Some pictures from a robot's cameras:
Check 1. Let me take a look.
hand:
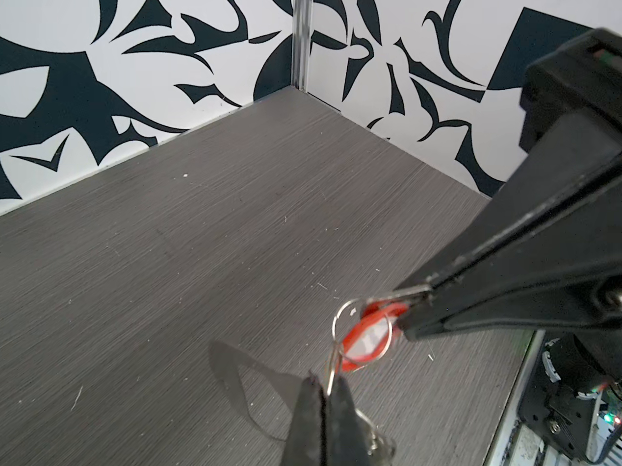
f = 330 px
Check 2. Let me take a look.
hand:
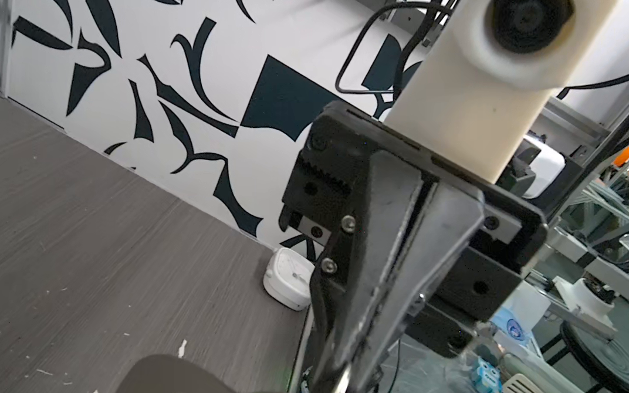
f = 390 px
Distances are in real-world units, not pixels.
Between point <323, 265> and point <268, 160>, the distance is 0.616 m.
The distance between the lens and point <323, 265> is 0.158 m.
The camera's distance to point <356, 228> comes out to 0.127 m.
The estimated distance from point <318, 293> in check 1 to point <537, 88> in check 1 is 0.405 m.
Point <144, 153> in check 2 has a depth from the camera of 0.796 m.
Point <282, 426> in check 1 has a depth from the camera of 0.382 m.
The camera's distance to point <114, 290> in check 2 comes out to 0.526 m.
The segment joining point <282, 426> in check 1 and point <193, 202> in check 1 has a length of 0.367 m.
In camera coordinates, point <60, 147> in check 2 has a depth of 0.699 m.
